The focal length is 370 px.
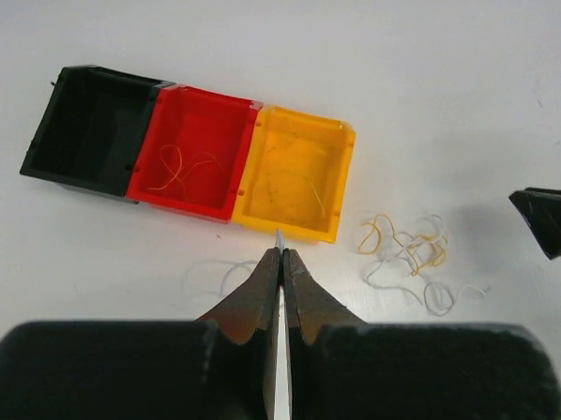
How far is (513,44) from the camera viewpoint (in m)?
0.583

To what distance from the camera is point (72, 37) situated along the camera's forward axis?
53.8 cm

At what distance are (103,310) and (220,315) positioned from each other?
1.417 feet

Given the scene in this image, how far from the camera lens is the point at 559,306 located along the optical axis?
1.591 ft

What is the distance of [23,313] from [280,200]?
345 mm

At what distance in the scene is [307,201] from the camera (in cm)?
50.0

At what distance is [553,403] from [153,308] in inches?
18.58

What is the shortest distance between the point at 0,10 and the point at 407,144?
0.624 m

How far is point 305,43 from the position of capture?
55.7 centimetres

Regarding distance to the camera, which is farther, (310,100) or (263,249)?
(310,100)

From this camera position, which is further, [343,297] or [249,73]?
[249,73]

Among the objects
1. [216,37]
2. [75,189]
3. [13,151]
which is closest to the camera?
[75,189]

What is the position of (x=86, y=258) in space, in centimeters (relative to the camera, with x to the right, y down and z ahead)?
(-24.4, 6.1, 46.4)

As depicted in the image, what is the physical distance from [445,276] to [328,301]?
0.450m

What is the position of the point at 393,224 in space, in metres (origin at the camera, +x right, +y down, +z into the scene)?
(0.154, 0.020, 0.497)

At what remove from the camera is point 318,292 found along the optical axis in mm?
96

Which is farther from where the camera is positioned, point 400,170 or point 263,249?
point 400,170

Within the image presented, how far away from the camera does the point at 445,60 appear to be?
0.566 meters

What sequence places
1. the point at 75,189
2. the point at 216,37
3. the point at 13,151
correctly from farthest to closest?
the point at 216,37 → the point at 13,151 → the point at 75,189

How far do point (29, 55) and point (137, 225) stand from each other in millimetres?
301

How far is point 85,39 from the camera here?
0.539 metres

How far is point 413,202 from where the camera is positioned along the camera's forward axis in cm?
50.7

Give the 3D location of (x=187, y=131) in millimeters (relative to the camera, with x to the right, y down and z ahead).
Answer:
(-129, -108, 511)
